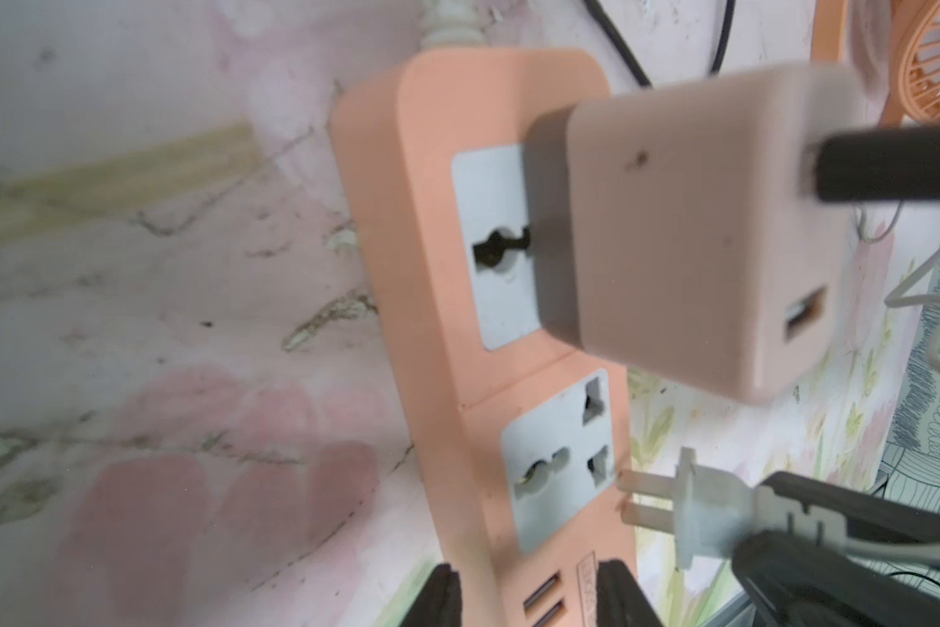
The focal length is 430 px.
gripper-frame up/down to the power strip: up 36 millimeters
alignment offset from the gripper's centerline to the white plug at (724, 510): right 46 millimeters / up 9 millimeters
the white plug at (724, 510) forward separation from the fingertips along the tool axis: 12 millimeters
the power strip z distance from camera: 90 millimeters
